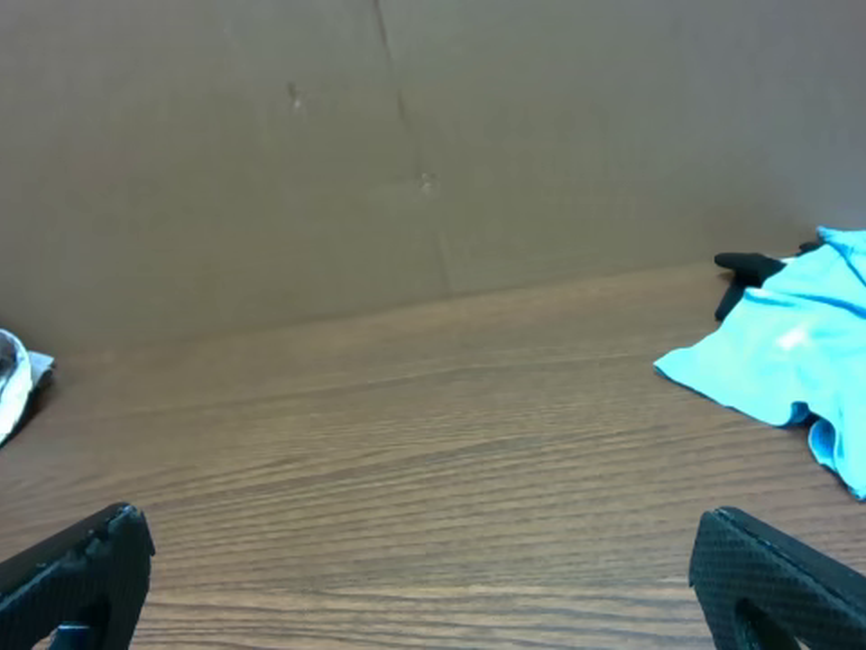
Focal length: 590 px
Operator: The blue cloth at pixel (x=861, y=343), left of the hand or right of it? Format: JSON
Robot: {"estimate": "right"}
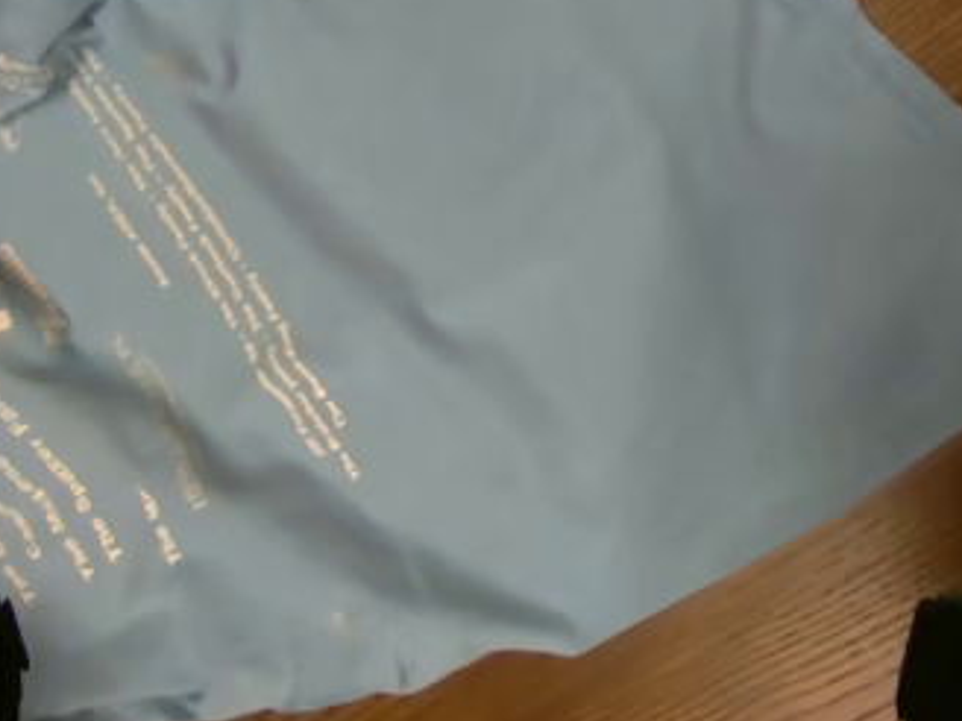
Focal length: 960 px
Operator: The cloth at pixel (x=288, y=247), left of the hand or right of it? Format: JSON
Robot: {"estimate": "left"}
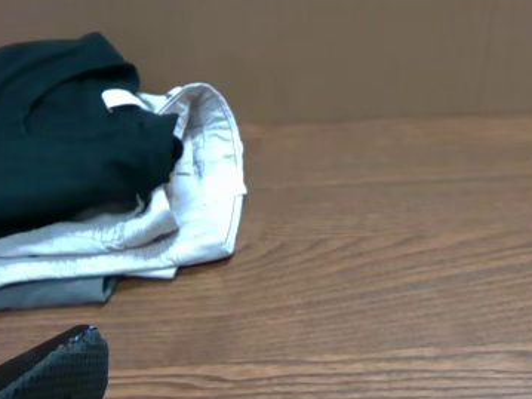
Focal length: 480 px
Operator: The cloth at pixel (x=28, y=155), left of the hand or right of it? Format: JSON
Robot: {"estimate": "left"}
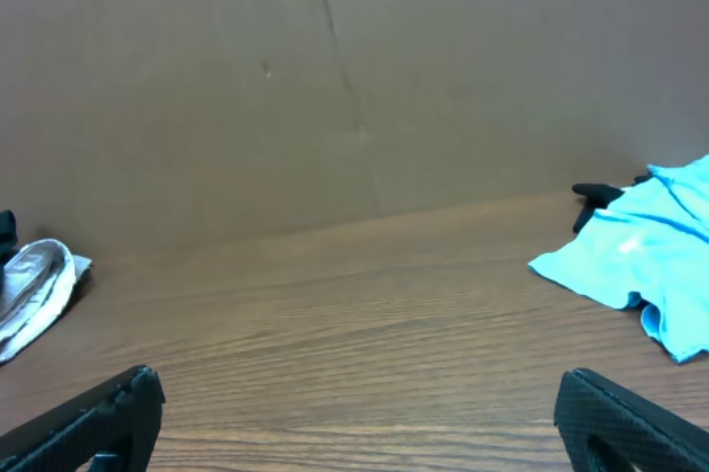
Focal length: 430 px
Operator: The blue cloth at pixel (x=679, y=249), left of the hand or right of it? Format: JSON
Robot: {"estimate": "right"}
